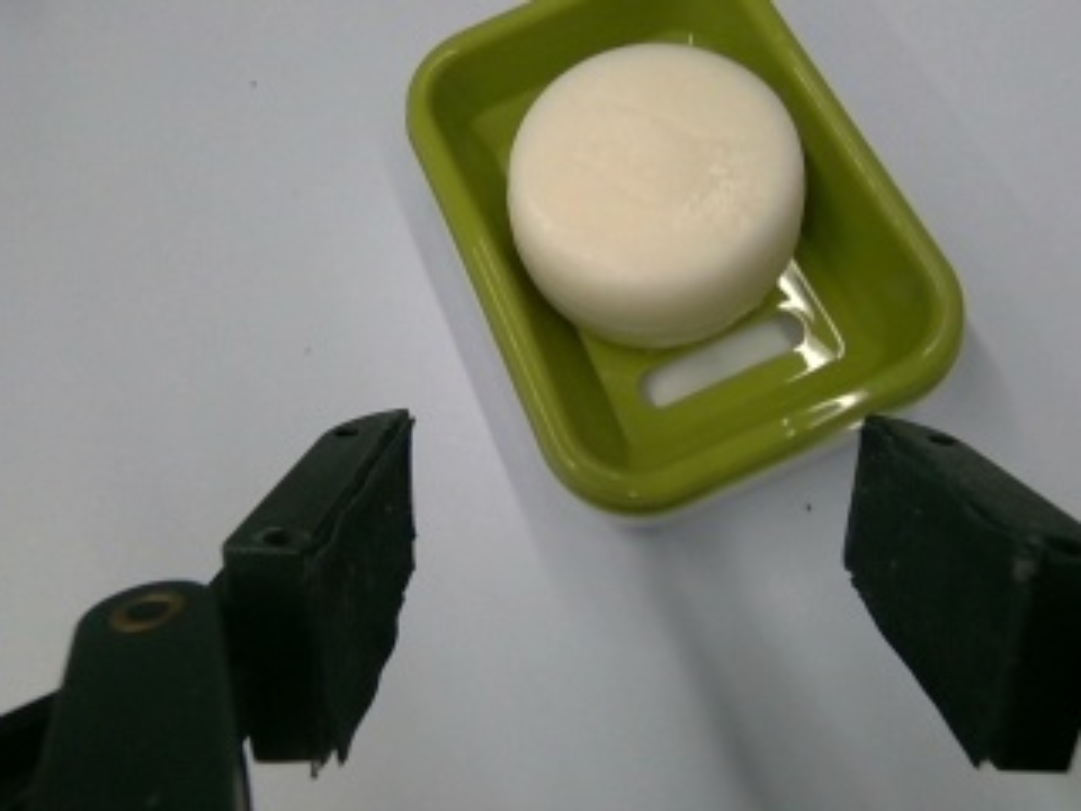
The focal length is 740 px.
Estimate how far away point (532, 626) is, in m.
0.17
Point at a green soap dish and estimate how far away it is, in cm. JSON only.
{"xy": [893, 288], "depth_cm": 15.9}
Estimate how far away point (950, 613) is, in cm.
7.9
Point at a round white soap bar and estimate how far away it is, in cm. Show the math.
Position in the image: (657, 190)
Edge pixels: (508, 194), (805, 194)
Size in pixels = 805 - 508 = 297 px
Physical size ~ 6.3 cm
Distance from the camera = focal length * physical size / size in pixels = 740 * 6.3 / 297 = 15.7 cm
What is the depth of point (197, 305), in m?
0.21
